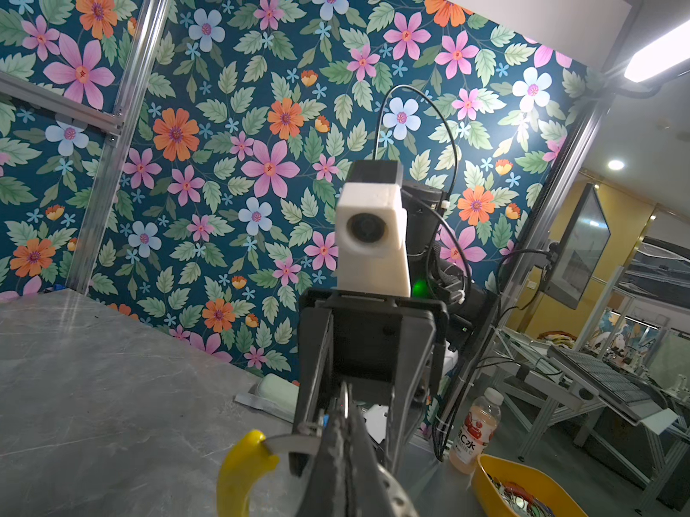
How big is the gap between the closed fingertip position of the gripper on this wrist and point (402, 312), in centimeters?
10.2

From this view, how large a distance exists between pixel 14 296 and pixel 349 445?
91.8 cm

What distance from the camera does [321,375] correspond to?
16.4 centimetres

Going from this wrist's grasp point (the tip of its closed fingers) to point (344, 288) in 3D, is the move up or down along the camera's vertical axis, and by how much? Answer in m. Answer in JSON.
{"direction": "up", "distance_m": 0.032}

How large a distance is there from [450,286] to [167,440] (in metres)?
0.50

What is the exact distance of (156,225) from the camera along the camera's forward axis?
756 millimetres

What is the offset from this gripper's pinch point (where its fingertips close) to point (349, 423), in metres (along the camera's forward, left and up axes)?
(-0.010, -0.001, 0.007)

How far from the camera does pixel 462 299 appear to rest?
325 mm

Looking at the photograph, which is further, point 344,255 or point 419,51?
point 419,51

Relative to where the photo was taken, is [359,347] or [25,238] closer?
[359,347]

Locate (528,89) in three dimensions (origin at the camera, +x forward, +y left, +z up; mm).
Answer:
(656, -416, 358)

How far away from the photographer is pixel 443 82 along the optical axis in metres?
0.66

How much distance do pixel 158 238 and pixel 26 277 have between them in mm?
266

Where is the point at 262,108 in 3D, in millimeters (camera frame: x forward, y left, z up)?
(701, 197, 336)

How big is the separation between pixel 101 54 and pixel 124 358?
601mm

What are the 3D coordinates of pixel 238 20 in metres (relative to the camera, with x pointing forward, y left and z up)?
(0.682, 0.246, 0.518)

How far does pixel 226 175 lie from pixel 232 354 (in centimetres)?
44.1

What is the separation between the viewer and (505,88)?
0.66m

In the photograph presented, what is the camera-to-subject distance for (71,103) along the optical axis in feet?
1.93

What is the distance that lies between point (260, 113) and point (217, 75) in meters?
0.13

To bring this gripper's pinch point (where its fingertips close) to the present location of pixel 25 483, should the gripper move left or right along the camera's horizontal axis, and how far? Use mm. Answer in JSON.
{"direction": "left", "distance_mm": 383}

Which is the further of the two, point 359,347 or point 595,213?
point 595,213

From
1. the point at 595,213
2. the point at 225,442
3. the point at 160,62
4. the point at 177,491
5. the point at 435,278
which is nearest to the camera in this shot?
the point at 435,278

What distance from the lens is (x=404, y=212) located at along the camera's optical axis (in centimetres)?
17.5

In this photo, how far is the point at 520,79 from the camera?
25.72 inches

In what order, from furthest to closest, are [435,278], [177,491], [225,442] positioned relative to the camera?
[225,442]
[177,491]
[435,278]

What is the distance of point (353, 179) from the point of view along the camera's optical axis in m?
0.16
